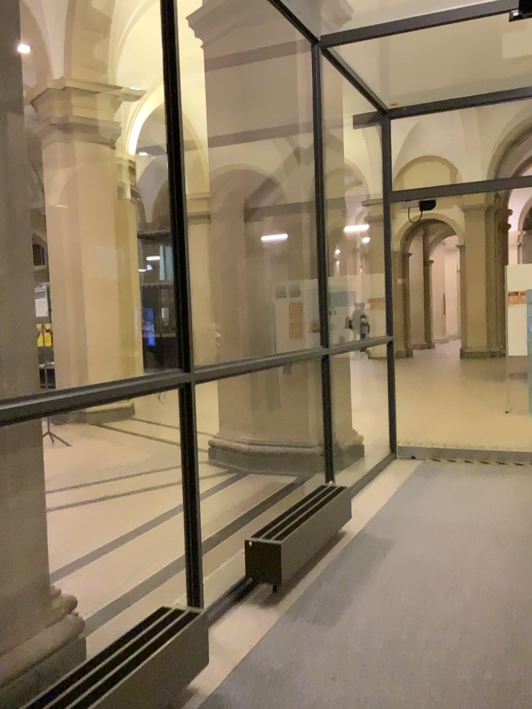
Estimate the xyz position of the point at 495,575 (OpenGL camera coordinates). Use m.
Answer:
(1.18, -1.13, -3.68)

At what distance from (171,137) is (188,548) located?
173cm

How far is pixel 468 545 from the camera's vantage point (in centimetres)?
413

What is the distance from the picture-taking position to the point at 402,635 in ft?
9.99

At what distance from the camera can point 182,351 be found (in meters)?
3.13

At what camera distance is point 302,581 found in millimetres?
3713

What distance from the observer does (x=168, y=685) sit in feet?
8.10

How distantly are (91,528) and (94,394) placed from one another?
7.87 ft

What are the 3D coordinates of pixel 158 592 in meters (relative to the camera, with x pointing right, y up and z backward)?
(-0.54, -1.20, -3.61)

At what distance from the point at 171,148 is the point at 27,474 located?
1456 millimetres

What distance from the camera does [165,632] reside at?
2535 millimetres

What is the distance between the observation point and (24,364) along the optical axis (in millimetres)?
2737

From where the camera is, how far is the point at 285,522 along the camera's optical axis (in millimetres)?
3855

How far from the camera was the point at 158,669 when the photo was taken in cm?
239

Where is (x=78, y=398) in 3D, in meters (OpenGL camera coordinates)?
(-0.64, -0.15, -2.42)
